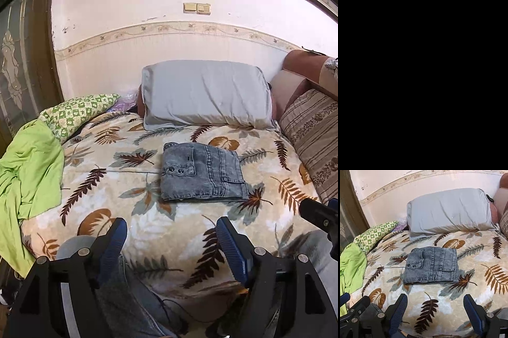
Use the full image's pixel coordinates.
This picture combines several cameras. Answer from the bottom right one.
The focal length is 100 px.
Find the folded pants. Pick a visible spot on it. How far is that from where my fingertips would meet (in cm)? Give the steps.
Where the fingertips would meet: pixel (435, 295), depth ≈ 12.9 cm
Folded pants: pixel (431, 265), depth ≈ 42.7 cm
Forward = object depth − fingertip depth = 42.7 − 12.9 = 29.8 cm
Right of the fingertips ≈ -1.5 cm
Down from the fingertips ≈ -4.8 cm
Distance = √(forward² + right² + down²) = √(29.8² + (-1.5)² + (-4.8)²) = 30.2 cm
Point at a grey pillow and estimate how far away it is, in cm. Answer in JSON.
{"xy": [450, 210], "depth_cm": 63.7}
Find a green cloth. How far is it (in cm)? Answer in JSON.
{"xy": [348, 268], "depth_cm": 49.8}
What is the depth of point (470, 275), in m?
0.405
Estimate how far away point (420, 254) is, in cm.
45.3
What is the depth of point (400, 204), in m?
0.953
